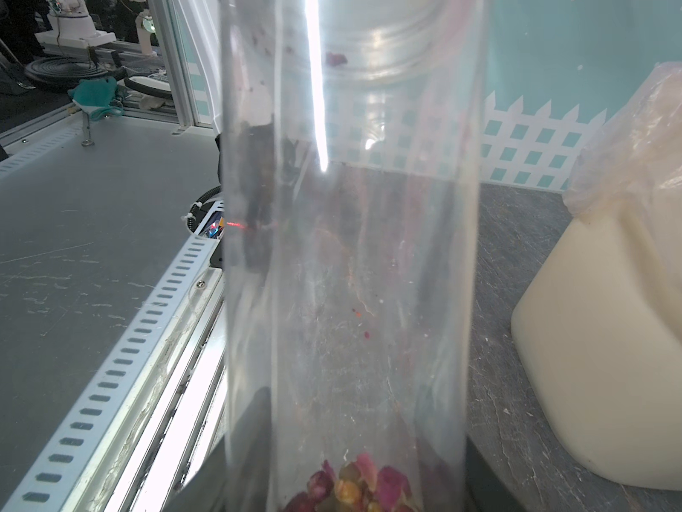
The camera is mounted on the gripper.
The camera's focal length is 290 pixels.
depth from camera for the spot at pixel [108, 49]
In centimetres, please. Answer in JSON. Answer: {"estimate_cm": 94.0}
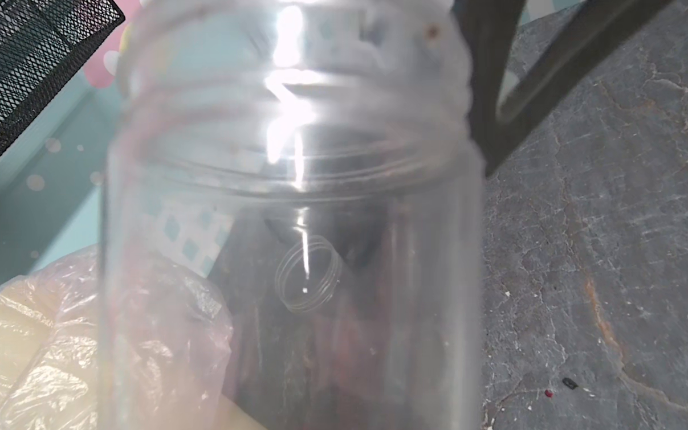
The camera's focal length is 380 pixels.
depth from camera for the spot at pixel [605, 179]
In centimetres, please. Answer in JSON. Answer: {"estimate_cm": 39.0}
